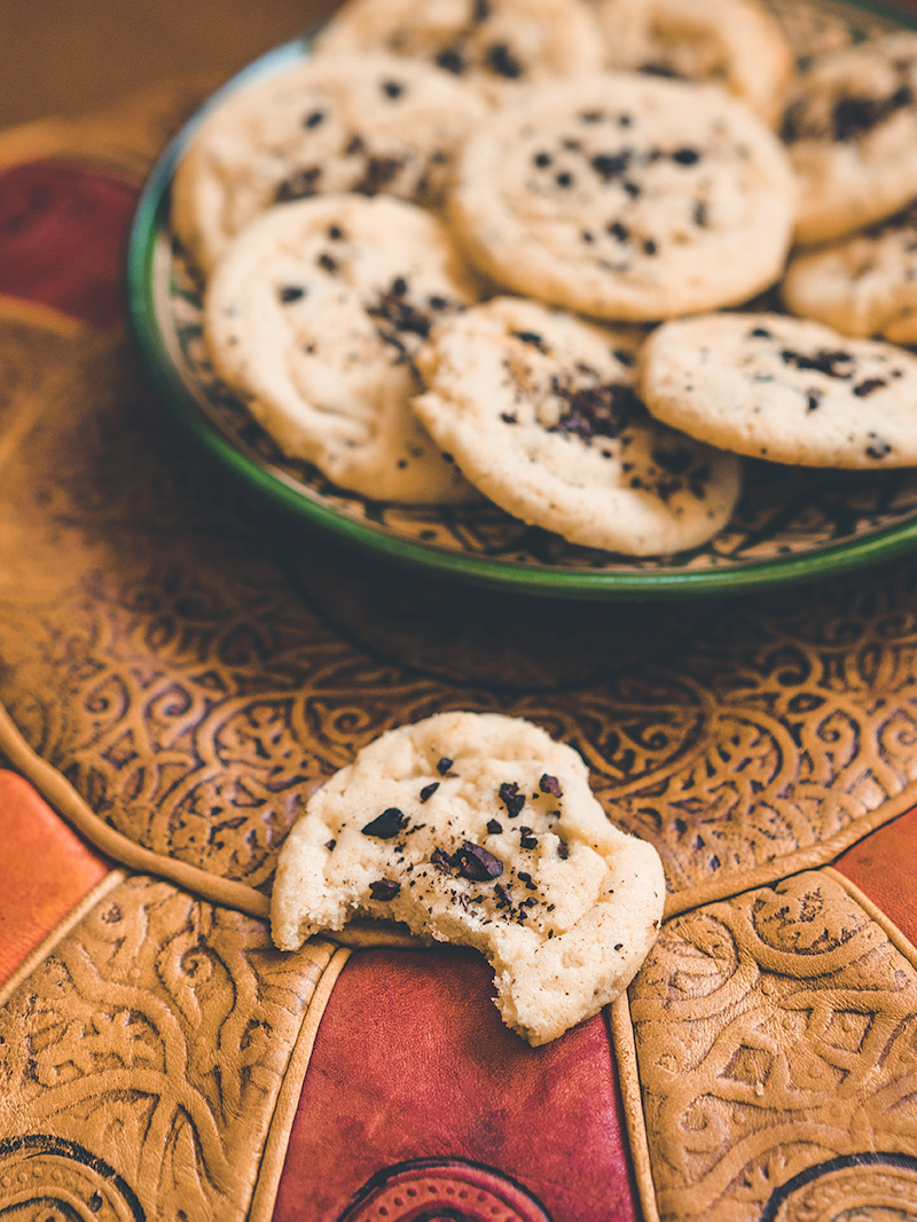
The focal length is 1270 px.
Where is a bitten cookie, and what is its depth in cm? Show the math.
Position in the image: (480, 863)
Edges: (312, 797), (657, 929)
Size in the image = sqrt((657 - 312)^2 + (929 - 797)^2) = 369 px
Real size: about 6.6 cm
Distance from the camera = focal length * real size / size in the image = 1270 * 6.6 / 369 = 22.7 cm
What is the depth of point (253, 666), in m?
0.267
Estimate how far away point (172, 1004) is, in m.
0.224
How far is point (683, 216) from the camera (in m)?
0.285
